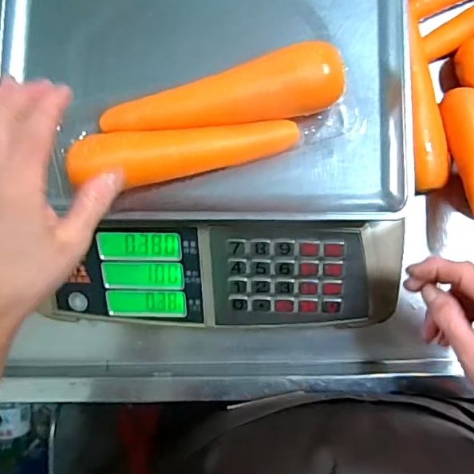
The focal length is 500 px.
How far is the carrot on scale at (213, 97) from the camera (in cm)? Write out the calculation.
Edge pixels: (101, 131), (343, 62)
Physical size ≈ 19.7 cm
Size in pixels = √((343 − 101)² + (131 − 62)²) = 252 px
Distance from the camera = focal length × physical size ÷ size in pixels = 500 × 19.7 ÷ 252 = 39.1 cm
